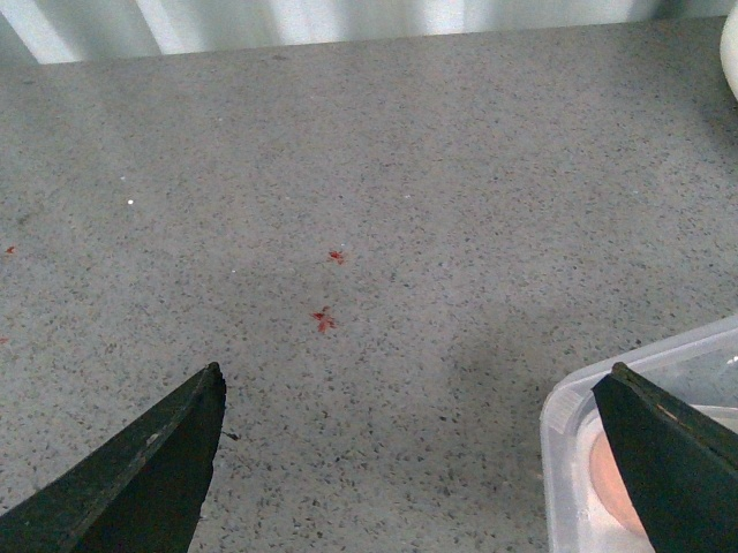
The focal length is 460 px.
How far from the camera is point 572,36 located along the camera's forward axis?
1.414 feet

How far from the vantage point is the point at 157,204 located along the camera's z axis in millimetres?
350

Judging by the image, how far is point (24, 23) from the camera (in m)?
0.49

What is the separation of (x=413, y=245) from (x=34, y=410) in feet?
0.77

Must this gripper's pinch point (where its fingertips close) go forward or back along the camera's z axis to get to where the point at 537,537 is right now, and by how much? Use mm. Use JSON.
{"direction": "forward", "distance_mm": 85}

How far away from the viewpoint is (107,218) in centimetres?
34.7

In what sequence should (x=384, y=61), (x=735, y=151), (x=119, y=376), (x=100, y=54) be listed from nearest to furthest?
(x=119, y=376) < (x=735, y=151) < (x=384, y=61) < (x=100, y=54)

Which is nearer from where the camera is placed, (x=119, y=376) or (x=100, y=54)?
(x=119, y=376)

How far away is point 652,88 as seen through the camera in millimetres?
369

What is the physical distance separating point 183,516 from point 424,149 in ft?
1.04

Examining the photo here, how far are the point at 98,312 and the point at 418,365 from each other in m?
0.20

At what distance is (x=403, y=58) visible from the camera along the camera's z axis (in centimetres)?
44.4

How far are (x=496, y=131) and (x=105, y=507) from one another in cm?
35.5

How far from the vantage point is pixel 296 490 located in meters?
0.21

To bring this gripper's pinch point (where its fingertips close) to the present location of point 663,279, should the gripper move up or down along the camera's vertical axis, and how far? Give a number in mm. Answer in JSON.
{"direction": "up", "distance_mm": 24}

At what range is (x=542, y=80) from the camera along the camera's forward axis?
39.2 centimetres

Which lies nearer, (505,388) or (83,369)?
(505,388)

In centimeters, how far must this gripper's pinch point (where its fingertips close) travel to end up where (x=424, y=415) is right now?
13.0

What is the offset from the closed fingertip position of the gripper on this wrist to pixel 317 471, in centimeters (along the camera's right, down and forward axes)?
(-3.2, 6.6, 11.1)

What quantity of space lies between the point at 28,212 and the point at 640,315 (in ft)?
1.44

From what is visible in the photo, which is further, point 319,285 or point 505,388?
point 319,285

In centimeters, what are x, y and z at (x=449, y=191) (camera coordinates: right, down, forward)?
(5.6, -6.4, 32.0)

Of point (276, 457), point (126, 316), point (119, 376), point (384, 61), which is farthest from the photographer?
point (384, 61)

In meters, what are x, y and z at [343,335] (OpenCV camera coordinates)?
(-0.014, 0.029, 0.257)

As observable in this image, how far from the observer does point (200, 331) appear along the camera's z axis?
0.27 meters

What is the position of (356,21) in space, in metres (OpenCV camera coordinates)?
(-0.011, -0.263, 0.457)

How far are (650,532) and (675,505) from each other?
0.39 inches
